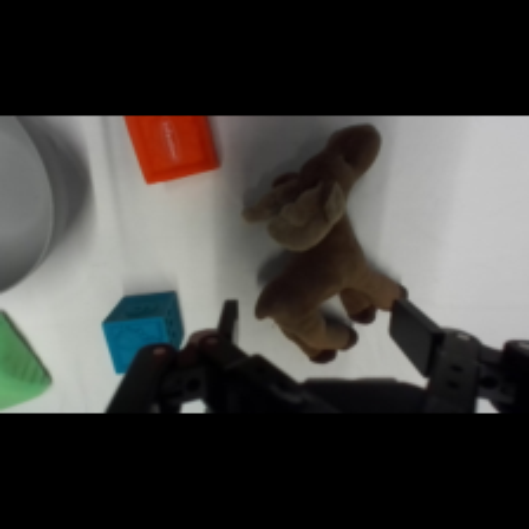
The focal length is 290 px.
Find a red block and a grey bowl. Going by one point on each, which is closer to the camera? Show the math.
Red block: pixel (173, 145), depth ≈ 21.1 cm
Grey bowl: pixel (36, 201), depth ≈ 26.5 cm
Depths: 21.1 < 26.5
Closer to the camera: red block
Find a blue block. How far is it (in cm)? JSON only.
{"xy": [142, 329], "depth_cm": 25.8}
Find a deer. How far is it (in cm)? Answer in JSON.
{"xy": [322, 253], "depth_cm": 24.3}
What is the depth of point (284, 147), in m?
0.264
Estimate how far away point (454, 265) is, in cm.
31.0
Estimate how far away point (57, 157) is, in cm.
25.4
